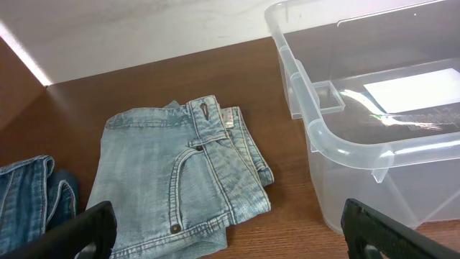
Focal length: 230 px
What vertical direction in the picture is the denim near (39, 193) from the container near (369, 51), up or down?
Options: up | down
down

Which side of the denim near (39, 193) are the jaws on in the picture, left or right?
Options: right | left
right

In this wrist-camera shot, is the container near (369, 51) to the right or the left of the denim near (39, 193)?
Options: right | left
right

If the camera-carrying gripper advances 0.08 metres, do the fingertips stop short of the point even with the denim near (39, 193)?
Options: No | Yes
Yes

